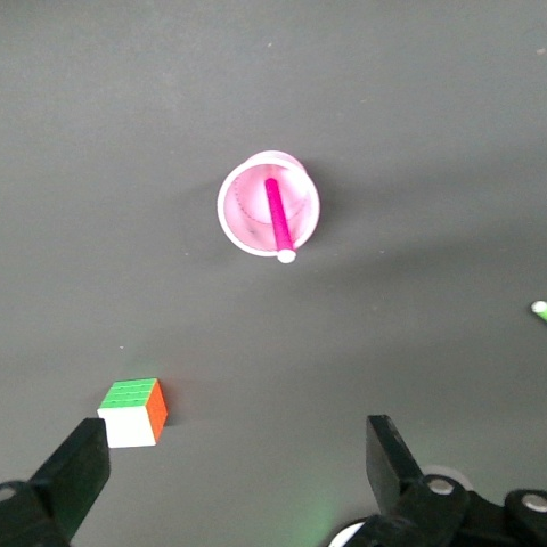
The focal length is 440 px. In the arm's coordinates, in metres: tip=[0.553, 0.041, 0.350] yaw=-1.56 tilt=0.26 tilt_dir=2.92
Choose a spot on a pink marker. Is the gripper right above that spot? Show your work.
Pink marker: pixel (284, 245)
Where the gripper would land: (272, 248)
Gap right in the picture ≈ 0.011 m
Gap up in the picture ≈ 0.008 m
Picture right, in the arm's axes = (cos(yaw), sin(yaw)) = (cos(-1.56), sin(-1.56)) = (0.011, -1.000)
Picture up, in the arm's axes = (-sin(yaw), cos(yaw)) = (1.000, 0.011)
Move = gap right × picture right + gap up × picture up = 0.011 × (0.011, -1.000) + 0.008 × (1.000, 0.011) = (0.008, -0.011) m
Target = tip + move = (0.553, 0.041) + (0.008, -0.011) = (0.561, 0.030) m
Length of the move = √(0.008² + (-0.011)²) = 0.014 m
Lined up (within 0.02 m)? 0.014 < 0.02, so yes
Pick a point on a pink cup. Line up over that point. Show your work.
Pink cup: pixel (244, 210)
Where the gripper would land: (272, 248)
Gap right in the picture ≈ -0.035 m
Gap up in the picture ≈ 0.020 m
Picture right, in the arm's axes = (cos(yaw), sin(yaw)) = (cos(-1.56), sin(-1.56)) = (0.011, -1.000)
Picture up, in the arm's axes = (-sin(yaw), cos(yaw)) = (1.000, 0.011)
Move = gap right × picture right + gap up × picture up = -0.035 × (0.011, -1.000) + 0.020 × (1.000, 0.011) = (0.020, 0.035) m
Target = tip + move = (0.553, 0.041) + (0.020, 0.035) = (0.573, 0.076) m
Length of the move = √(0.020² + 0.035²) = 0.040 m
Already lined up (within 0.02 m)? 0.040 ≥ 0.02, so no
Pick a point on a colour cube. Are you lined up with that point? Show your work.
Colour cube: pixel (132, 409)
Where the gripper would land: (272, 248)
Gap right in the picture ≈ -0.175 m
Gap up in the picture ≈ -0.212 m
Picture right, in the arm's axes = (cos(yaw), sin(yaw)) = (cos(-1.56), sin(-1.56)) = (0.011, -1.000)
Picture up, in the arm's axes = (-sin(yaw), cos(yaw)) = (1.000, 0.011)
Move = gap right × picture right + gap up × picture up = -0.175 × (0.011, -1.000) + (-0.212) × (1.000, 0.011) = (-0.214, 0.173) m
Target = tip + move = (0.553, 0.041) + (-0.214, 0.173) = (0.339, 0.214) m
Length of the move = √((-0.214)² + 0.173²) = 0.275 m
Lined up (within 0.02 m)? 0.275 ≥ 0.02, so no
